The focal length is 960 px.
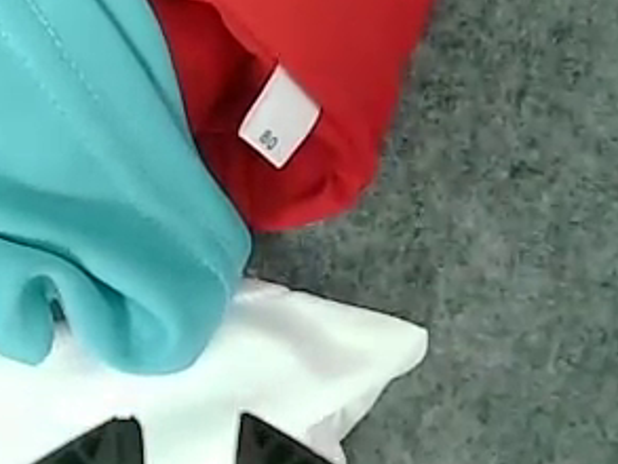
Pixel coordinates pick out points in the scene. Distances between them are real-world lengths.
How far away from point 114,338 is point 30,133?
0.038 m

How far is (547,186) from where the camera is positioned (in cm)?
21.4

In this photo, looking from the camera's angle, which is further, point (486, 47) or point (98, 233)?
point (486, 47)

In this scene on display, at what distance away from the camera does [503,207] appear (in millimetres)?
214

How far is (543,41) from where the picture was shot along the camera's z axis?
20.6 centimetres

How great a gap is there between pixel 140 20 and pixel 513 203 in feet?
0.336

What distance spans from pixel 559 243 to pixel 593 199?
0.011 meters

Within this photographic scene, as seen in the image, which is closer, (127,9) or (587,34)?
(127,9)

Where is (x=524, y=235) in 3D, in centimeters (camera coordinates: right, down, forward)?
(4.6, 0.1, 21.6)

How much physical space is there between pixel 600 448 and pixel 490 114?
0.083 meters

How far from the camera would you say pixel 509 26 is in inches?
8.05

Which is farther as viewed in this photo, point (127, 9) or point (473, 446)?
point (473, 446)

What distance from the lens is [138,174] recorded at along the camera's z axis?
149mm

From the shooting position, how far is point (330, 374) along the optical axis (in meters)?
0.195

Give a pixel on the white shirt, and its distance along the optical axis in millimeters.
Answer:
(300, 363), 194 millimeters

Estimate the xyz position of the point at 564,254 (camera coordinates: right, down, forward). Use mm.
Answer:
(55, 5, 218)

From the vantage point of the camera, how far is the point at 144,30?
0.142 meters

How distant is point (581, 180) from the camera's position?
0.214 m
